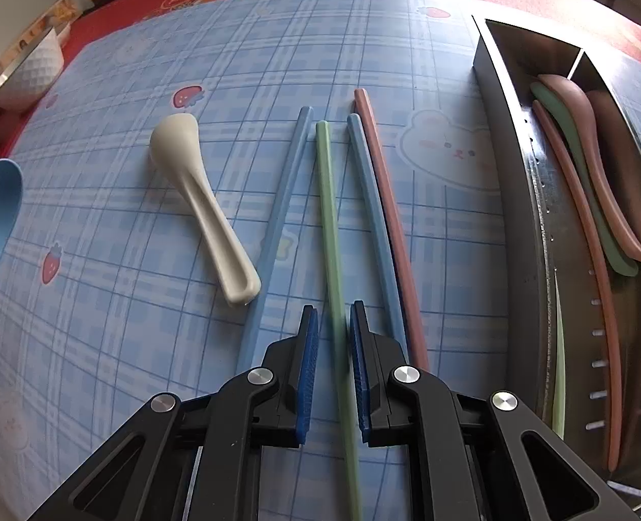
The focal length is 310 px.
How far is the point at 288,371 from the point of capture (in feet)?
0.28

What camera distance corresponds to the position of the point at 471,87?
16.3 cm

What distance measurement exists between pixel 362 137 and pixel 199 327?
122 mm

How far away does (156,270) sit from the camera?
14.8 cm

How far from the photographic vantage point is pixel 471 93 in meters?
0.16

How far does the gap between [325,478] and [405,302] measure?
0.08 m

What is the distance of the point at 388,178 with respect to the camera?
14.2cm

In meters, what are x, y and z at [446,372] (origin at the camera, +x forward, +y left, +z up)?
(0.116, -0.051, -0.046)

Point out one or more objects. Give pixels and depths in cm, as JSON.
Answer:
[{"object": "metal utensil tray", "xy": [511, 189], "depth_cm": 12.1}, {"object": "green chopstick", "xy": [328, 209], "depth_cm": 14.2}]

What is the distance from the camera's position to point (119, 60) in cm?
24.3

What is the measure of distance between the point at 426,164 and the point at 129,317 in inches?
6.82

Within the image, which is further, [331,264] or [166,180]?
[166,180]

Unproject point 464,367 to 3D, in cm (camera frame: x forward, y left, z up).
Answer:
(11.5, -5.9, -4.5)

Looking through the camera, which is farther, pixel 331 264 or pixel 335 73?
pixel 335 73

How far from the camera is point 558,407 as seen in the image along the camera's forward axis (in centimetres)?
9.8

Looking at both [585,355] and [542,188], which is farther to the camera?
[542,188]

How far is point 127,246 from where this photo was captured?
0.15 m

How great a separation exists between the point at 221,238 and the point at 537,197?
134 mm
